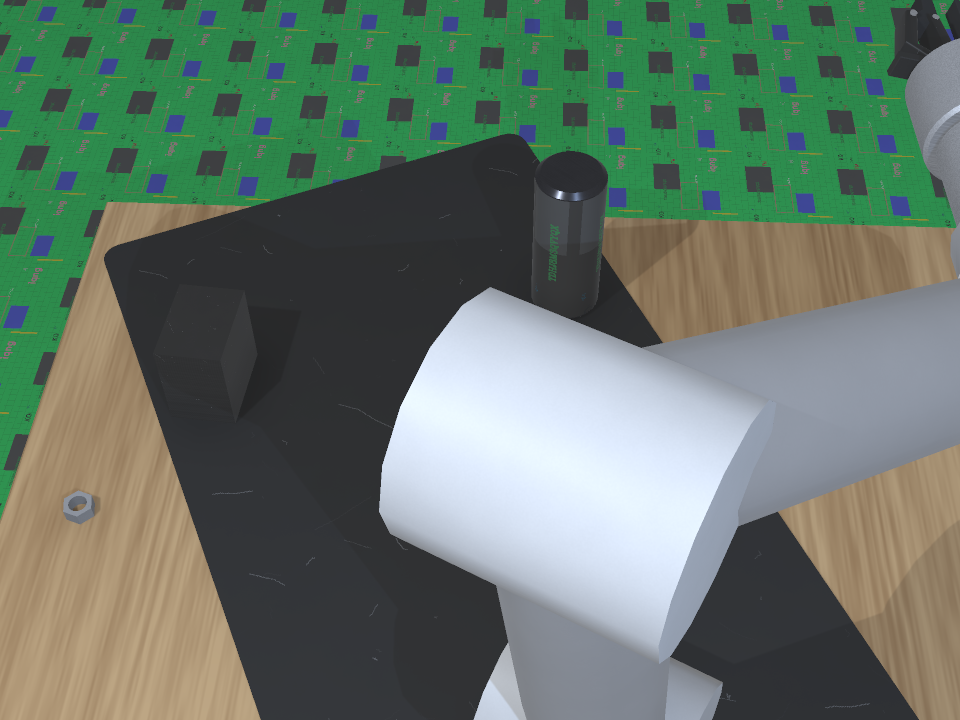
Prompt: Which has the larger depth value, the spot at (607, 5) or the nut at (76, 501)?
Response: the spot at (607, 5)

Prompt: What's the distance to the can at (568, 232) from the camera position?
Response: around 98.5 cm

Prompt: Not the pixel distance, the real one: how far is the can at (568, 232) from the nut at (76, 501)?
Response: around 40.1 cm

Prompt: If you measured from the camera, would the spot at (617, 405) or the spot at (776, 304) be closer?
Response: the spot at (617, 405)

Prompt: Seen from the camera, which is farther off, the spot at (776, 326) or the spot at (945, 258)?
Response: the spot at (945, 258)

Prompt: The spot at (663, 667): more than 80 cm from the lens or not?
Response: no

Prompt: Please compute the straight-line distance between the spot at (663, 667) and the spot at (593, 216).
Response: around 45.2 cm

